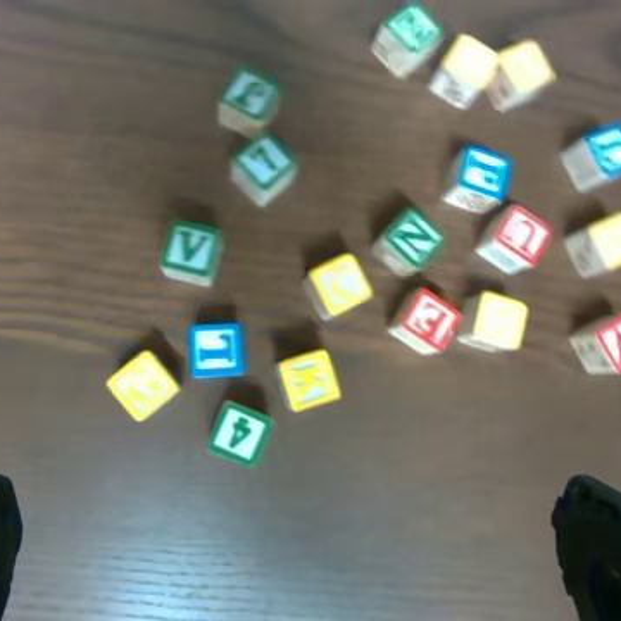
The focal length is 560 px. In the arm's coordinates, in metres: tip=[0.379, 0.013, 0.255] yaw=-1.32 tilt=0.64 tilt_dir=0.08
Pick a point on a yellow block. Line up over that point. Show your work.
Yellow block: pixel (142, 385)
Going straight down, the gripper lands at: (227, 436)
Error right in the picture ≈ -0.049 m
Error up in the picture ≈ 0.029 m
Picture right, in the arm's axes = (cos(yaw), sin(yaw)) = (cos(-1.32), sin(-1.32)) = (0.248, -0.969)
Picture up, in the arm's axes = (-sin(yaw), cos(yaw)) = (0.969, 0.248)
Move = error right × picture right + error up × picture up = -0.049 × (0.248, -0.969) + 0.029 × (0.969, 0.248) = (0.016, 0.055) m
Target = tip + move = (0.379, 0.013) + (0.016, 0.055) = (0.395, 0.068) m
Length of the move = √(0.016² + 0.055²) = 0.057 m
Lined up before the move (within 0.02 m)? 0.057 ≥ 0.02, so no
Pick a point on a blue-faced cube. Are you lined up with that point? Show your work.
Blue-faced cube: pixel (478, 175)
Going straight down, the gripper lands at: (227, 436)
Error right in the picture ≈ 0.158 m
Error up in the picture ≈ 0.166 m
Picture right, in the arm's axes = (cos(yaw), sin(yaw)) = (cos(-1.32), sin(-1.32)) = (0.248, -0.969)
Picture up, in the arm's axes = (-sin(yaw), cos(yaw)) = (0.969, 0.248)
Move = error right × picture right + error up × picture up = 0.158 × (0.248, -0.969) + 0.166 × (0.969, 0.248) = (0.200, -0.112) m
Target = tip + move = (0.379, 0.013) + (0.200, -0.112) = (0.579, -0.099) m
Length of the move = √(0.200² + (-0.112)²) = 0.229 m
Lined up (within 0.02 m)? 0.229 ≥ 0.02, so no
